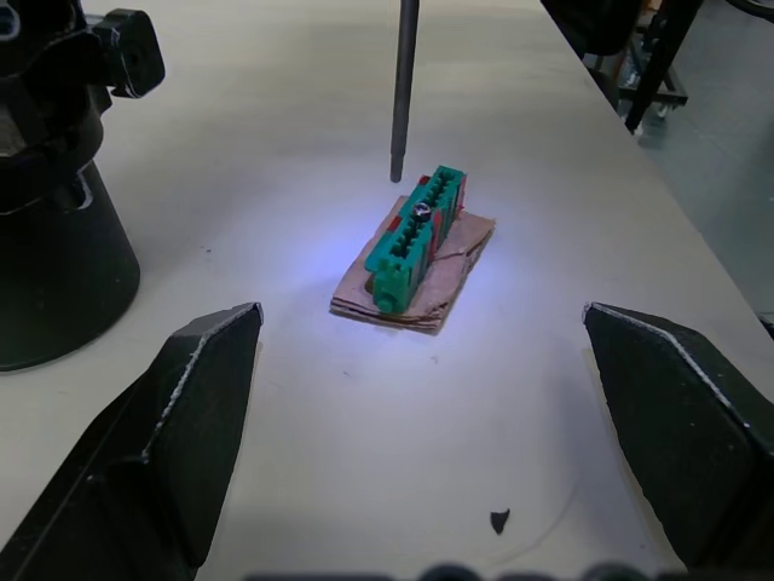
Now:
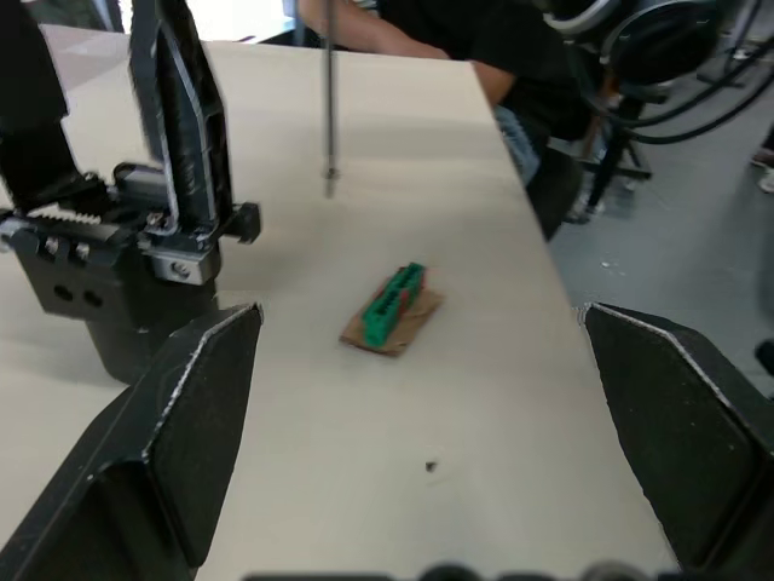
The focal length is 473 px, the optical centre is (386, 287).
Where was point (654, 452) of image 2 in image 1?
on the gripper
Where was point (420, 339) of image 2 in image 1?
[466, 296]
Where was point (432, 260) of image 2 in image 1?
[474, 172]
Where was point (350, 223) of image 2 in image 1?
[347, 122]
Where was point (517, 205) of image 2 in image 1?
[585, 98]
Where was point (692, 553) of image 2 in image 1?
on the gripper
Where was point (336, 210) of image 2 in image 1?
[327, 105]
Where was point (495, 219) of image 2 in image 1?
[558, 116]
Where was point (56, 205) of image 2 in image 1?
out of view
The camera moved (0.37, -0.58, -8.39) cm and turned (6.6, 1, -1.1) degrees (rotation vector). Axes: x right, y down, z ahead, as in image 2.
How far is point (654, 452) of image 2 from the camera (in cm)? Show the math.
Match in image 1: it moves with the camera, so can't triangulate
Depth by eye ≈ 7.6 cm
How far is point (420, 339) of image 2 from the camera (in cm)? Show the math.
Match in image 1: (466, 296)
Lens distortion: small
Without the rotation = (466, 296) rotated by (-6.6, -1, 1.1) degrees = (457, 352)
Parallax in x = 457 − 420 = 37 px
Pixels from centre = 457 − 386 = 71 px
Depth = (focal length × move right − pixels from centre × move ahead) / parallax = (473 × 0.37 − 71 × (-8.39)) / 37 = (175.01 − (-595.69)) / 37 = 770.7 / 37 = 20.8 cm
